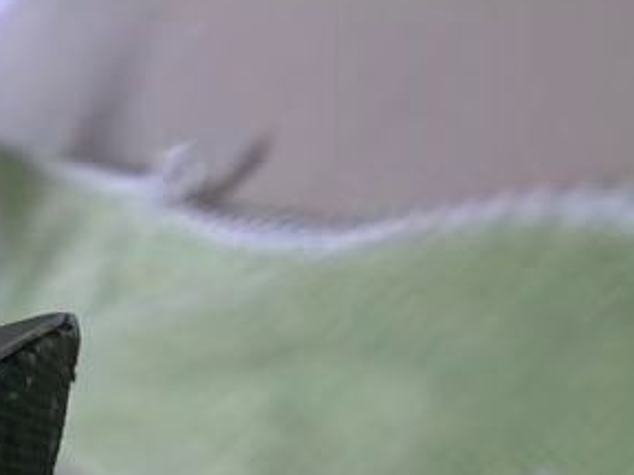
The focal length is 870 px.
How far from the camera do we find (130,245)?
0.347 metres

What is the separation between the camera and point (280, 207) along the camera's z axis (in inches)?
11.52

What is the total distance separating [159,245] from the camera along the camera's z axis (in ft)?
1.076

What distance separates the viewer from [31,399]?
0.087 meters

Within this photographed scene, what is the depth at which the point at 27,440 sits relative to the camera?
0.084 meters

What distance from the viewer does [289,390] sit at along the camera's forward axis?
23.1 centimetres
